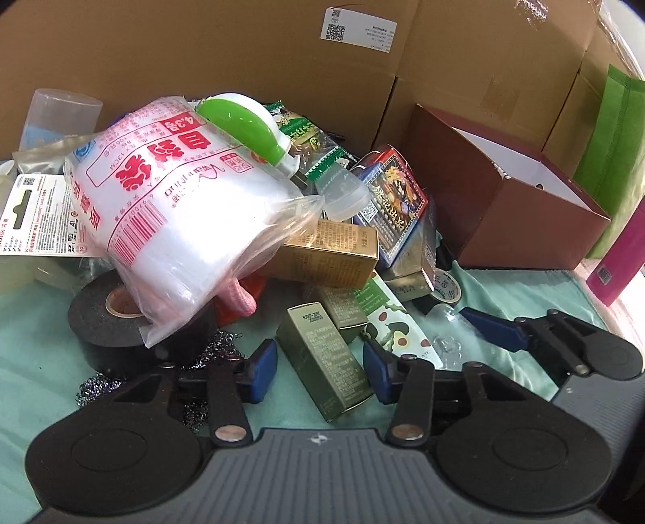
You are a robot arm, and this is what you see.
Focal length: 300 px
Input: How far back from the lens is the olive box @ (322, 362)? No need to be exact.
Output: Somewhere near 0.14 m.
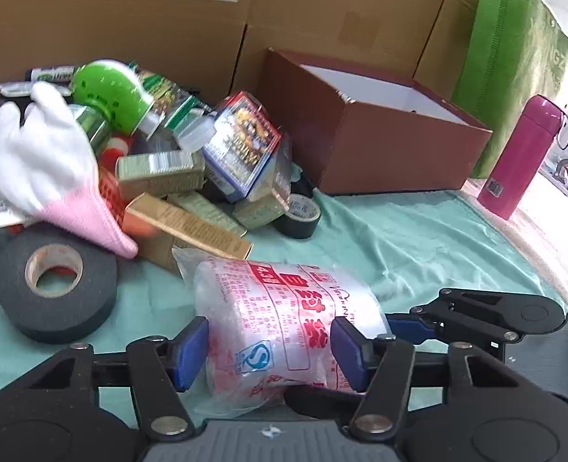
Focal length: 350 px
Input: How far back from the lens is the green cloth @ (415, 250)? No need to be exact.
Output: Somewhere near 0.32 m.
